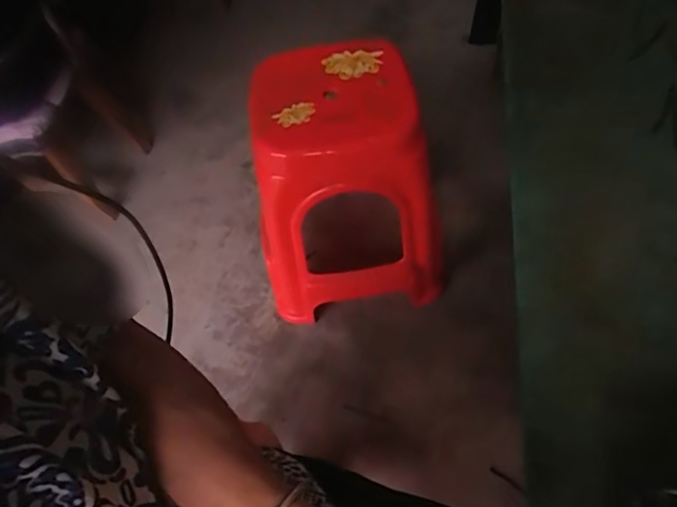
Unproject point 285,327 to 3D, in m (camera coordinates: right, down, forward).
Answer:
(-0.119, 0.167, 1.145)

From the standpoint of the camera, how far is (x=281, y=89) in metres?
0.888

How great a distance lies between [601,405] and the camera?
0.433m

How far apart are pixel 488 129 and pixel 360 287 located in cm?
40.8

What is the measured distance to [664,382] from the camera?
428mm

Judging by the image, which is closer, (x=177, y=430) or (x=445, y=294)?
(x=177, y=430)

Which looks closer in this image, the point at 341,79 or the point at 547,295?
the point at 547,295

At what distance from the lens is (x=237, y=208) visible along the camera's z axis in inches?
53.94

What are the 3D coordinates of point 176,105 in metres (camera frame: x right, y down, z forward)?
(-0.550, -0.503, 1.739)

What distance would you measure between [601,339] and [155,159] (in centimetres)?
141.2

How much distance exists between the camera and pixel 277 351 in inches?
44.39

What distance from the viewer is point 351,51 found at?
0.945 m

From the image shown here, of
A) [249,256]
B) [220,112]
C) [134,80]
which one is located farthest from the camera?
[134,80]

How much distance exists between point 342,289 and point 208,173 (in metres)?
0.645

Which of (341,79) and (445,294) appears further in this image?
(445,294)

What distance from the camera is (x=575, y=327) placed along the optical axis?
46.3 centimetres

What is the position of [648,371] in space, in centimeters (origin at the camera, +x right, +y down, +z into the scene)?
(26.5, 10.0, 43.5)

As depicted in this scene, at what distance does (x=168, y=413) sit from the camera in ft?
1.039

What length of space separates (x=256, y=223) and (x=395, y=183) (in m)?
0.565

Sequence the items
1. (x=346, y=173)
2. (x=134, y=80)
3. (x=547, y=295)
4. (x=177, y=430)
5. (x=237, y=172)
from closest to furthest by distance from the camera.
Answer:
(x=177, y=430) → (x=547, y=295) → (x=346, y=173) → (x=237, y=172) → (x=134, y=80)

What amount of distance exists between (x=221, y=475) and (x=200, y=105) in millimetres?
1557

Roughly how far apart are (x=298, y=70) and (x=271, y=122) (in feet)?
0.381

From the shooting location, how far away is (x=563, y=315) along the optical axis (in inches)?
18.42
